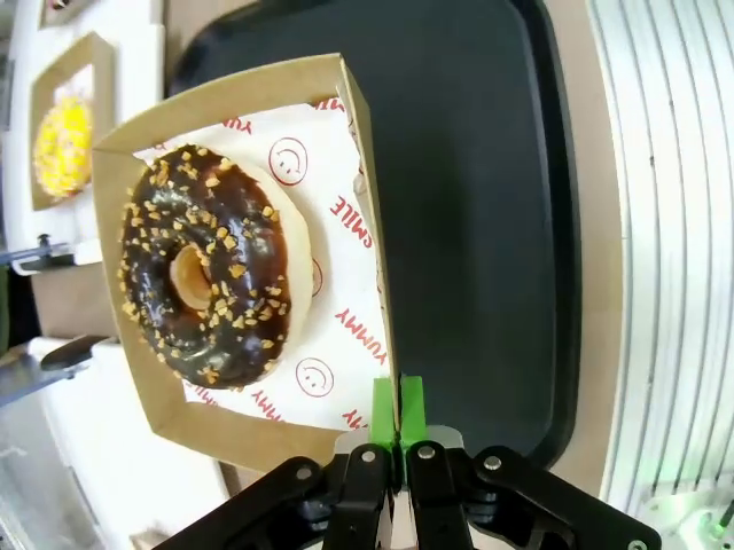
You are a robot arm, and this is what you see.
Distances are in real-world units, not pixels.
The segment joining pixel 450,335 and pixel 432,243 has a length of 5.7 cm.
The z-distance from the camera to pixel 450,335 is 25.0 cm.
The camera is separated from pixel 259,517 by 8.1 cm.
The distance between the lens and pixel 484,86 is 21.8 cm.
